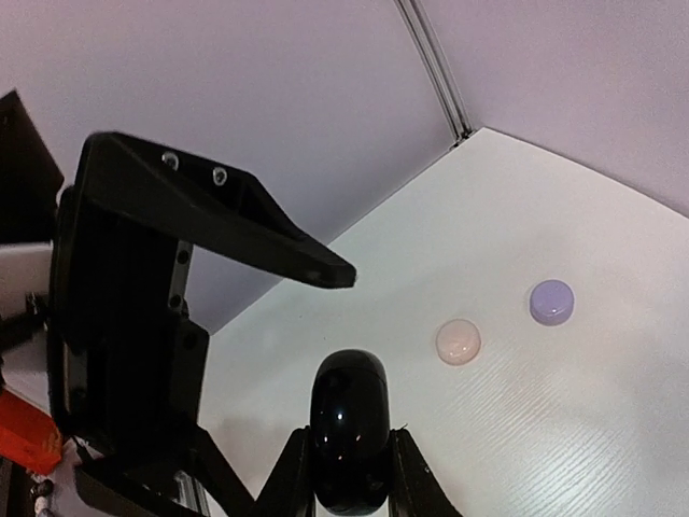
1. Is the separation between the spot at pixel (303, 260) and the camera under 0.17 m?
yes
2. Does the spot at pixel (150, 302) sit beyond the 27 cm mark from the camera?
no
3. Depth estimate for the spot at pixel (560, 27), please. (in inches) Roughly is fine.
~13 in
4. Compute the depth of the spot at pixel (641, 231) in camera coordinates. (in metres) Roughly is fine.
~0.34 m
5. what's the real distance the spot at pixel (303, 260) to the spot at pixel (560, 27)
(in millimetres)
~446 mm
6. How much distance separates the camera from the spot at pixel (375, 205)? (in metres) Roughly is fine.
~0.70 m
